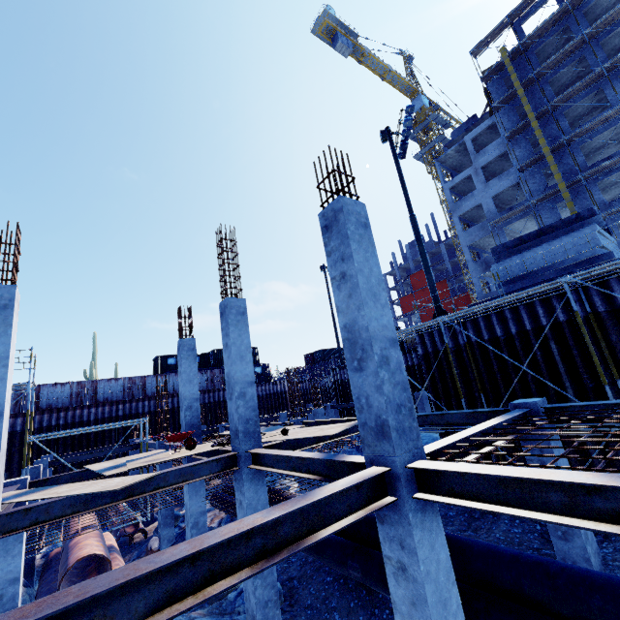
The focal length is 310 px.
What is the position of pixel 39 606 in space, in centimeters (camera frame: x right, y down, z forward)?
(-186, 204, 213)

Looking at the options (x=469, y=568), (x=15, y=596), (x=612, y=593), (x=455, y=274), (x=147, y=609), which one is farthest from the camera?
(x=455, y=274)

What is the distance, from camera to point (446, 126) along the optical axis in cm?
5484

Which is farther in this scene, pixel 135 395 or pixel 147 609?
pixel 135 395

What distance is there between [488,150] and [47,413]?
49664 millimetres

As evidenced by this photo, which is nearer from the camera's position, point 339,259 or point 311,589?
point 339,259

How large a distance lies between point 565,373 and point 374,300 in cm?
938

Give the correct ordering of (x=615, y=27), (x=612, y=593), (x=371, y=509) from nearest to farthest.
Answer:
(x=371, y=509)
(x=612, y=593)
(x=615, y=27)

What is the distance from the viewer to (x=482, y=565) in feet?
17.7

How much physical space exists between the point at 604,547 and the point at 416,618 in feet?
22.8

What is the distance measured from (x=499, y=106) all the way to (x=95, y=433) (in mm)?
50756

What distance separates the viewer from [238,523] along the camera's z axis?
3047mm

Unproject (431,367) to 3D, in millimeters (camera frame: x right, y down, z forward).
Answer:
(5540, 2626, 14125)

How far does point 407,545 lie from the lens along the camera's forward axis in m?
3.88

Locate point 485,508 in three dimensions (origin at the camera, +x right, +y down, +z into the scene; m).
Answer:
(1.88, 2.12, 3.31)

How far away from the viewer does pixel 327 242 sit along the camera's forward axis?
5309 millimetres

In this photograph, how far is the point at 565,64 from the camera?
97.6 feet

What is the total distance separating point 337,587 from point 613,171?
37.0 metres

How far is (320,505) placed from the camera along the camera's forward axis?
3521mm

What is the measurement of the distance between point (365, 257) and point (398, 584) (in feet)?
14.7

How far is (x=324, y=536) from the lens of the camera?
129 inches

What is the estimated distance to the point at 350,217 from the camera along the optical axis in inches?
200

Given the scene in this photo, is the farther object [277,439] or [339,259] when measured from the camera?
[277,439]
